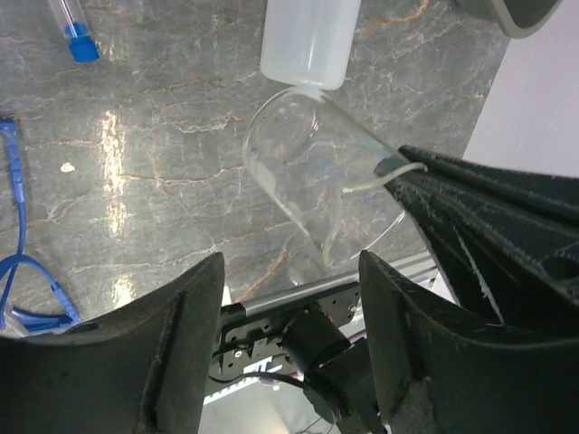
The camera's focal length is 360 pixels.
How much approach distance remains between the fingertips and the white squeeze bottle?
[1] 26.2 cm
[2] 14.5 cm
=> 2
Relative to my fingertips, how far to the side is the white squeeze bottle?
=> Right: 1.1 cm
